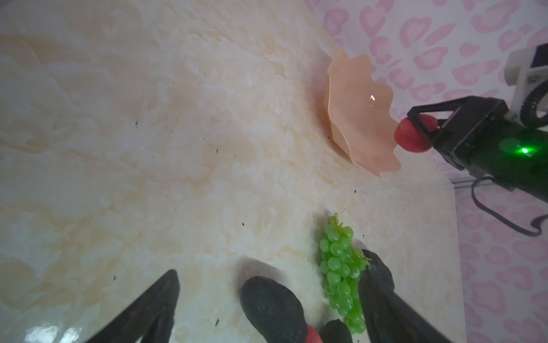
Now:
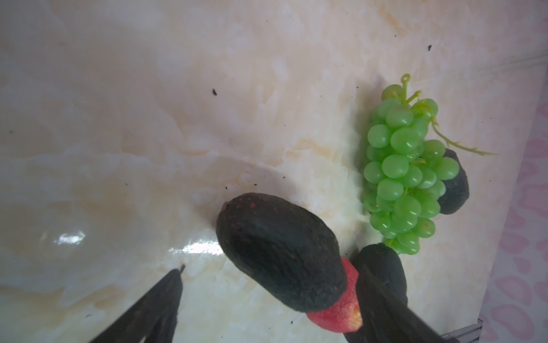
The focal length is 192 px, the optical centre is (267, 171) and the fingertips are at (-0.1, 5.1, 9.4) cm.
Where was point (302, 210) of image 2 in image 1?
[284, 288]
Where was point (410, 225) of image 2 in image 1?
[349, 303]
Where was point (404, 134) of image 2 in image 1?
[336, 246]
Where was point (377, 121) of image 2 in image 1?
[324, 236]
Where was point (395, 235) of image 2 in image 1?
[346, 314]
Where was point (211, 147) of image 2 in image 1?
[239, 250]
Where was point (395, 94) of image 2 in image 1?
[332, 222]
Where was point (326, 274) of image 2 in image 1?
[294, 322]
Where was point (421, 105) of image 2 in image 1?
[343, 230]
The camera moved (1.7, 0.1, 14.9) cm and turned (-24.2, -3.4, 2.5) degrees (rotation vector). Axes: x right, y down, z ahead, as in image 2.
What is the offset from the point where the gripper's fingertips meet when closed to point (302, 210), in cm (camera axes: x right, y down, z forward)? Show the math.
Same point in image 1: (284, 288)
Lens distortion: small, but non-square pixels can throw off triangulation
Estimated depth ~ 12.0 cm
Right of the camera = (x - centre x) * depth / focal length = (302 - 267) * 12.0 / 192 = 2.2 cm
Down from the camera = (y - centre y) * depth / focal length = (210 - 171) * 12.0 / 192 = 2.4 cm
Offset = (right, down, depth) - fingertips = (2.2, 2.4, 12.0) - (-0.1, 5.1, 9.4) = (2.3, -2.7, 2.6) cm
Between the fingers? no
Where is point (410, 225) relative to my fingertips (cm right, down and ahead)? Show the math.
Same point in image 1: (349, 303)
Lens distortion: small
Without the rotation = (349, 303) rotated by (24.2, 3.4, -2.5) degrees = (352, 204)
Parallax in x = 352 - 410 = -58 px
Pixels from centre = 352 - 267 = 85 px
Depth = (focal length * move right - pixels from centre * move ahead) / parallax = (192 * 1.7 - 85 * 14.9) / (-58) = (326.4 - 1266.5) / (-58) = -940.1 / (-58) = 16.2 cm
Right of the camera ~ 12.1 cm
Down from the camera ~ 4.3 cm
Offset = (right, down, depth) - fingertips = (12.1, 4.3, 16.2) - (-0.1, 5.1, 9.4) = (12.2, -0.8, 6.8) cm
Between the fingers? no
